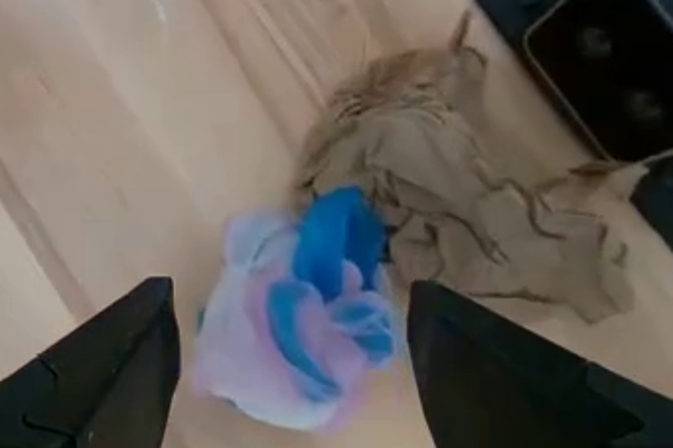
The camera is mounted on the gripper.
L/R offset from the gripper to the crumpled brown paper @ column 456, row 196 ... right: 1.4 in
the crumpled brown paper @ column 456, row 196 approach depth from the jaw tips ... 1.3 in
